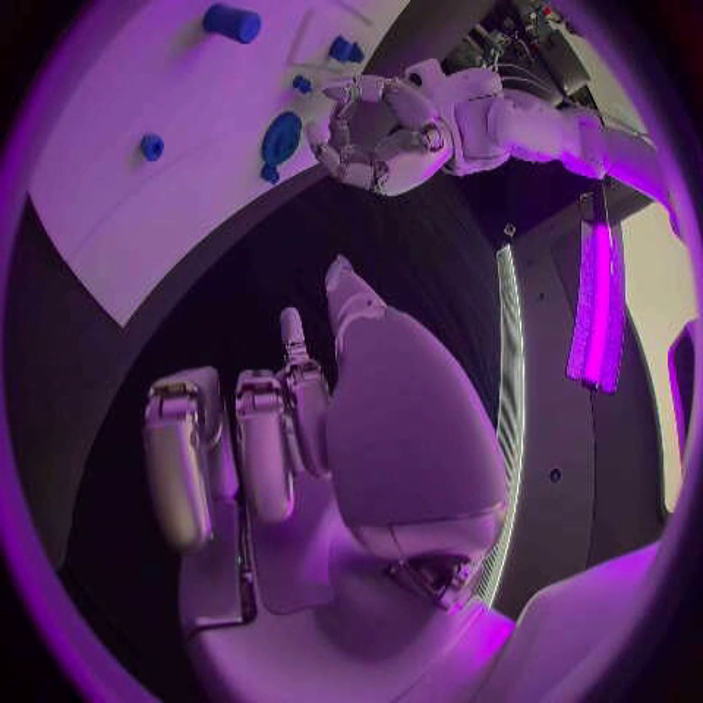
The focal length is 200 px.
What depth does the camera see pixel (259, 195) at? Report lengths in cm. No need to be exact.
Roughly 25 cm from the viewpoint.

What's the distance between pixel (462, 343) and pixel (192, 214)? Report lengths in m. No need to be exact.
About 1.40 m.

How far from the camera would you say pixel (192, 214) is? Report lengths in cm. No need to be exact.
The camera is 15 cm from pixel (192, 214).

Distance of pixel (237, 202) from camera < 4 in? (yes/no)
No.

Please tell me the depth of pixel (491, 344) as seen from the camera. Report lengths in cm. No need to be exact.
The depth is 151 cm.

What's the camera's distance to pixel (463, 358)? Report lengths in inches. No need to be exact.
Looks like 46 in.

